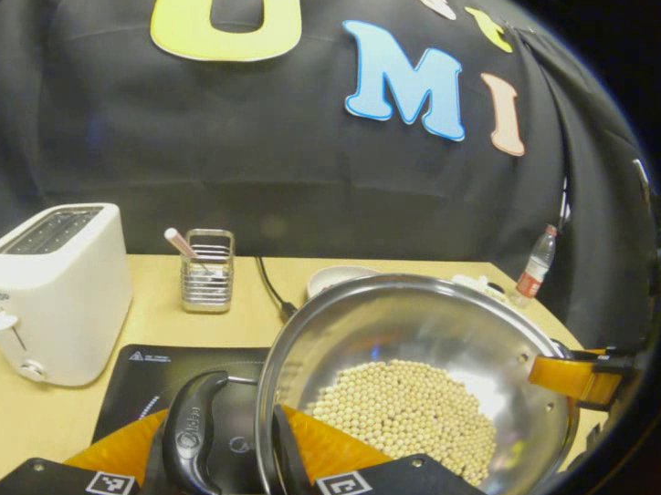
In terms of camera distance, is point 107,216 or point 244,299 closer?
point 107,216

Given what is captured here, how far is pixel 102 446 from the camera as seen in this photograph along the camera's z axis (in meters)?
0.06

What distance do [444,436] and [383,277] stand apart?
16.5 centimetres

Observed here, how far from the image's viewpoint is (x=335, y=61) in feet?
1.72

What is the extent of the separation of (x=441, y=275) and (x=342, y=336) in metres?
0.57

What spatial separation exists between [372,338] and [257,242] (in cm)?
45.3

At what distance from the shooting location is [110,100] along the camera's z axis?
1.231 ft

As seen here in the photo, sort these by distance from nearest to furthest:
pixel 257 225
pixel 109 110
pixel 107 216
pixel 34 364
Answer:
1. pixel 34 364
2. pixel 107 216
3. pixel 109 110
4. pixel 257 225

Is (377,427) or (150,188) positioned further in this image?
(150,188)

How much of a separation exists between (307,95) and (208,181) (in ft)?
0.98

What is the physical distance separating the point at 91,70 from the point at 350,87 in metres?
0.54

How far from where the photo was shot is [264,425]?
107mm

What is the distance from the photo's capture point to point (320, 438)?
0.321ft

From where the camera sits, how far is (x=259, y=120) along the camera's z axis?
526mm

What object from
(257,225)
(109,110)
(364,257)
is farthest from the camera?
(364,257)

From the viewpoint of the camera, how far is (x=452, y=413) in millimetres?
203

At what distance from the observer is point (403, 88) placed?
0.60 metres

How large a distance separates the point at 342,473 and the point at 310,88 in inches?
25.80

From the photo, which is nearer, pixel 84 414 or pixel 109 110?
pixel 84 414

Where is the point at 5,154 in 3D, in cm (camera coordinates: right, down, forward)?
(-64.2, -26.3, 28.8)

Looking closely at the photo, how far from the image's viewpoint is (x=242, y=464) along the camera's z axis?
0.16 meters

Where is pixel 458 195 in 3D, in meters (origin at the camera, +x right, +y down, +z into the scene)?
(0.392, -0.172, 0.795)

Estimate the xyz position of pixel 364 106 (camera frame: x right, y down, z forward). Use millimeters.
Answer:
(105, -357, 594)
